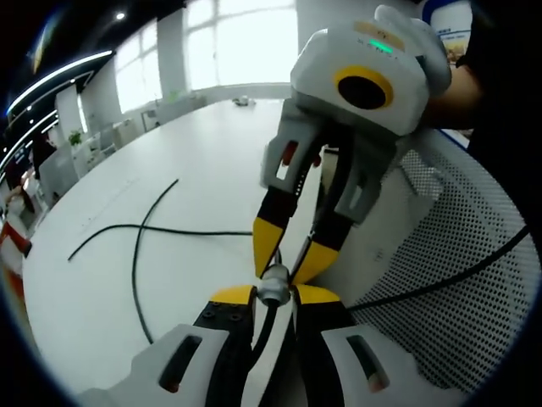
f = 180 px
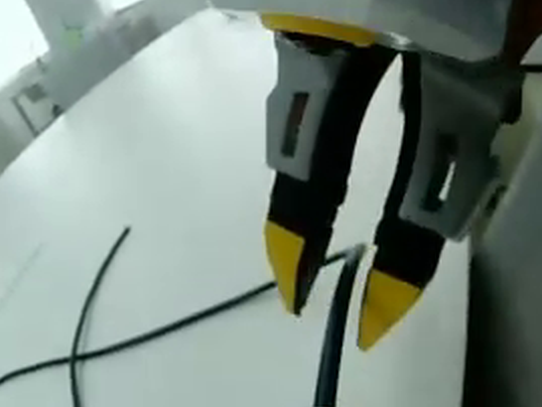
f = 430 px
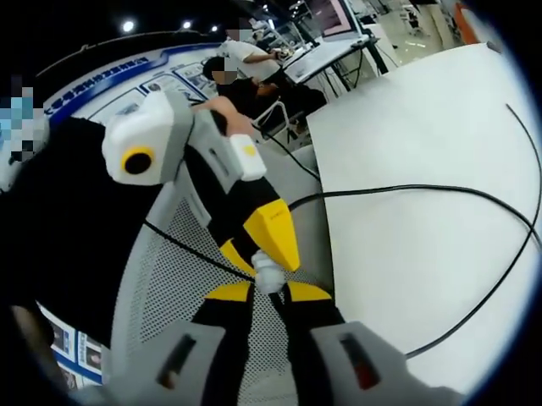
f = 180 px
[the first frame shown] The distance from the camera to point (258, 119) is 91.7cm.
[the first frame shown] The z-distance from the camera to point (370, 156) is 10.2cm.
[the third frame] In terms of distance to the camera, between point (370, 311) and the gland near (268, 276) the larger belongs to point (370, 311).
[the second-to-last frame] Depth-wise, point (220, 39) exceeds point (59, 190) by 45.4cm.
